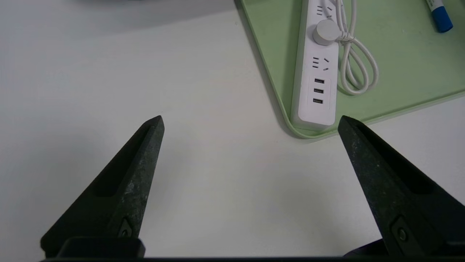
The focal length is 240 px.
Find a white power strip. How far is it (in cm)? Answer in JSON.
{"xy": [315, 80], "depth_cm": 30.3}
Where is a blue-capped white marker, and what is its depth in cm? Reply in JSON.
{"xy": [441, 18], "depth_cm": 36.8}
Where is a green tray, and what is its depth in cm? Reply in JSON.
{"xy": [419, 54], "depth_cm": 36.2}
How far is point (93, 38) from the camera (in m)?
0.329
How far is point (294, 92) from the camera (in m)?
0.314
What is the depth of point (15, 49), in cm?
31.5
